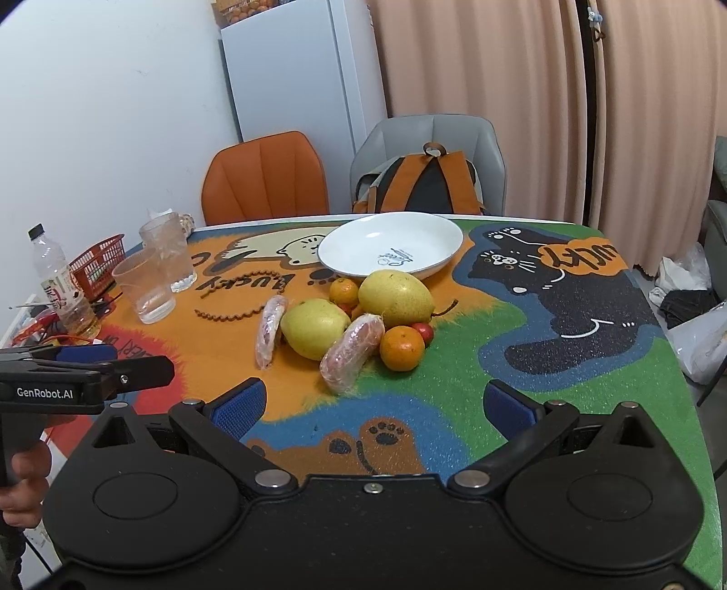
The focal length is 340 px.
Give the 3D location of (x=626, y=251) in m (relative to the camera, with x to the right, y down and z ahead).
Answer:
(1.405, -0.263, 1.486)

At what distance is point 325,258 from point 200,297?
227mm

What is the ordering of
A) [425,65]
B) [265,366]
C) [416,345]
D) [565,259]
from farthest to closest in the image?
[425,65]
[565,259]
[265,366]
[416,345]

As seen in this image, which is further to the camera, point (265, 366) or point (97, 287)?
point (97, 287)

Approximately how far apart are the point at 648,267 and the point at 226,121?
2308 mm

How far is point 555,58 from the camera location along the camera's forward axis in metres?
1.079

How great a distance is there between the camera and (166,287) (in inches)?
18.53

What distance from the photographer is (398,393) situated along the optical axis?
0.990 ft

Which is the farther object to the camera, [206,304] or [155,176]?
[155,176]

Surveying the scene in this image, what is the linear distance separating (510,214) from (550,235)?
1205 millimetres

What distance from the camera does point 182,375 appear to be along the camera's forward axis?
35.4 centimetres

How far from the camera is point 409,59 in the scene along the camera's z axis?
51.69 inches

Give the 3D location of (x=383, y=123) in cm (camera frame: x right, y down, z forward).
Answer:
(3.2, -56.2, 98.4)

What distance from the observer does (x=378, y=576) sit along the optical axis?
3.5cm

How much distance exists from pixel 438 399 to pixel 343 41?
1221mm

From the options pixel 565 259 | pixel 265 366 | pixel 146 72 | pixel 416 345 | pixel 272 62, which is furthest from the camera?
pixel 272 62

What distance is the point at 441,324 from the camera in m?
0.374

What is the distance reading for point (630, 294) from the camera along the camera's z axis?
360mm

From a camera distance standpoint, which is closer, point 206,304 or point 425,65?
point 206,304

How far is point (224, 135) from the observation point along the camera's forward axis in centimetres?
118.8

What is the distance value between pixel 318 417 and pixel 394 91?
1.588 metres

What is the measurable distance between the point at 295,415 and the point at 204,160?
1187mm

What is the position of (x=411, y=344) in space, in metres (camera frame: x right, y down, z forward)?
(0.035, 0.042, 0.306)
